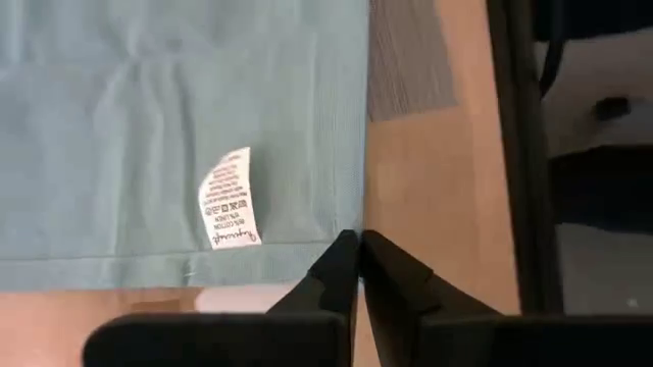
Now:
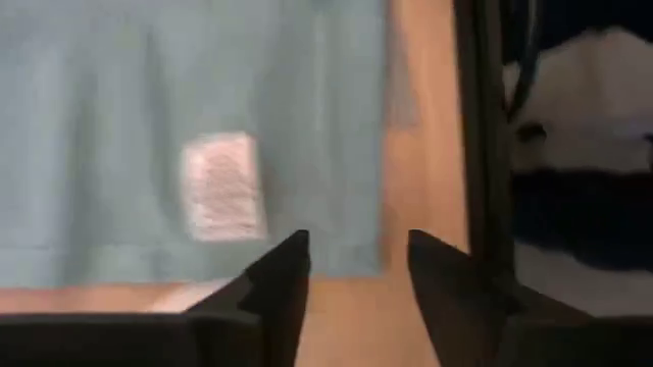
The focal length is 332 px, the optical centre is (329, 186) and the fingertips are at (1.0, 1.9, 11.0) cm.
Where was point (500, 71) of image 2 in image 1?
[531, 47]
